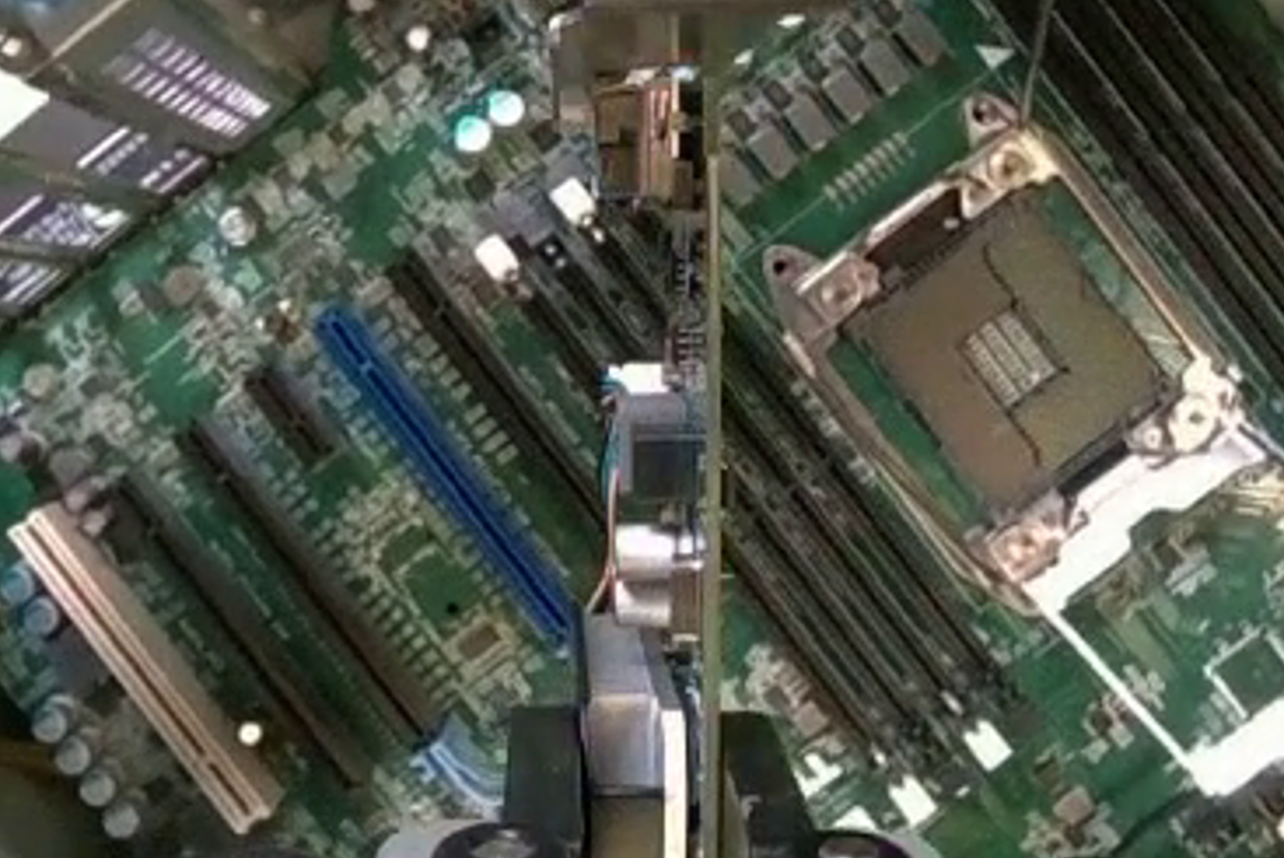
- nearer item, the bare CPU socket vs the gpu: the gpu
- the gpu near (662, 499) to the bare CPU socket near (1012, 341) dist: 0.185 m
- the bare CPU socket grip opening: 0.048 m
